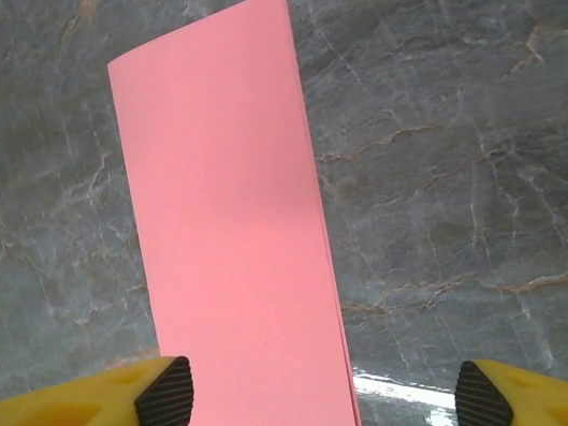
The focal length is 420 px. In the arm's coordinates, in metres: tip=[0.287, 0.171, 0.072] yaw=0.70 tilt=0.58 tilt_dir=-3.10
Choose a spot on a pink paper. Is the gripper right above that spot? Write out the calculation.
Pink paper: pixel (207, 96)
Spot straight below the gripper: (402, 304)
Offset right in the picture ~ -0.081 m
Offset up in the picture ~ 0.076 m
Picture right, in the arm's axes = (cos(yaw), sin(yaw)) = (cos(0.70), sin(0.70)) = (0.765, 0.644)
Picture up, in the arm's axes = (-sin(yaw), cos(yaw)) = (-0.644, 0.765)
Move = offset right * picture right + offset up * picture up = -0.081 * (0.765, 0.644) + 0.076 * (-0.644, 0.765) = (-0.111, 0.006) m
Target = tip + move = (0.287, 0.171) + (-0.111, 0.006) = (0.176, 0.177) m
Distance to move = sqrt((-0.111)**2 + 0.006**2) = 0.111 m
Lined up (within 0.02 m)? 0.111 >= 0.02, so no
